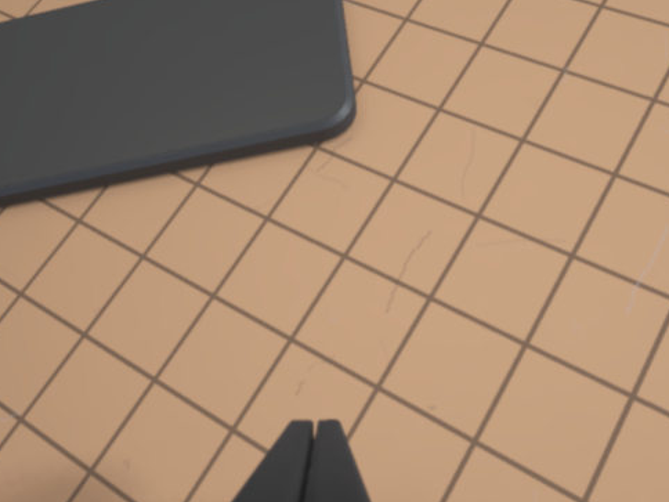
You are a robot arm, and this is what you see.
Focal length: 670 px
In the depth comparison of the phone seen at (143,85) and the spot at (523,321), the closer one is the spot at (523,321).
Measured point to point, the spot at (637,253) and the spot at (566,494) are 0.058m apart.
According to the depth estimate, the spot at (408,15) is 0.202m from the camera.
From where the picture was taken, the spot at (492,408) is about 0.146m away.
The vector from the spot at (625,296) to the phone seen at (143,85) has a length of 0.146m.
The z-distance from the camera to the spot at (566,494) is 0.135m.
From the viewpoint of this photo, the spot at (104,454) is 0.163m away.
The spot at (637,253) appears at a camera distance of 0.154m.
